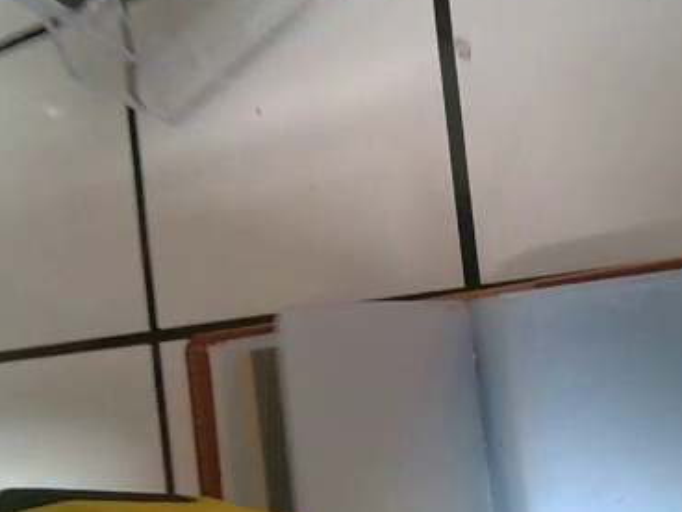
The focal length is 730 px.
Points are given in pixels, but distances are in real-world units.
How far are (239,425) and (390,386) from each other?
6.1 centimetres

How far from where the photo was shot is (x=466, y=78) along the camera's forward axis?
6.69 inches

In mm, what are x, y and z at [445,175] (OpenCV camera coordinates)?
(25, -18, 171)

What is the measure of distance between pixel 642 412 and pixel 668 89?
6.5 cm

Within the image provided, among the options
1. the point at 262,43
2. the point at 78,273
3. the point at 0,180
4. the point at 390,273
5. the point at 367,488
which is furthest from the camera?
the point at 0,180

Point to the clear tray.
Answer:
(191,13)

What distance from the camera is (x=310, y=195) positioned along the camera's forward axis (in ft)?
0.62

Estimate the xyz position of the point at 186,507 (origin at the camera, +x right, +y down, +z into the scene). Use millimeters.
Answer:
(-32, 52, 151)

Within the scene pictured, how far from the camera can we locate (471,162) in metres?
0.17

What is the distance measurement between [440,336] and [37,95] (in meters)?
0.17

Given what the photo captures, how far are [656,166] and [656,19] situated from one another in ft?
0.10

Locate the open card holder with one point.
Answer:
(636,440)

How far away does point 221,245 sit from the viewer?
0.20 meters

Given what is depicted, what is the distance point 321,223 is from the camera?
0.19 m

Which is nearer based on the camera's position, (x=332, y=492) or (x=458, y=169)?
(x=332, y=492)

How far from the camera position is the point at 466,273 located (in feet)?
0.55

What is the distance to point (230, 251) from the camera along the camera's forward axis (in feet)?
0.67

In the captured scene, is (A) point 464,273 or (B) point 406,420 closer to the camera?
(B) point 406,420

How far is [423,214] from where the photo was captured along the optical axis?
0.17 meters
